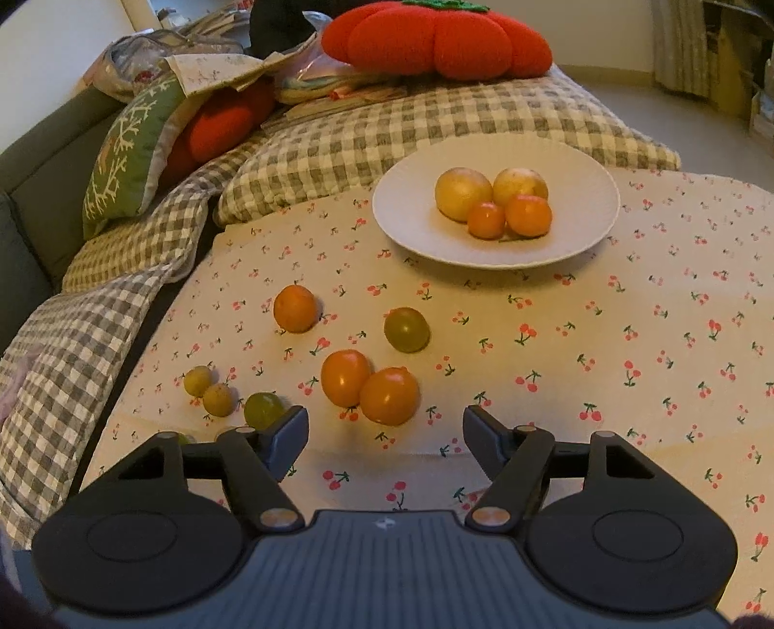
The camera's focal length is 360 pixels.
To centre the white plate at (584, 200) in the photo, should the camera be panned left or right?

right

To slide the white plate at (584, 200) away from the centre of the photo, which side of it should you push on, left or right?

left

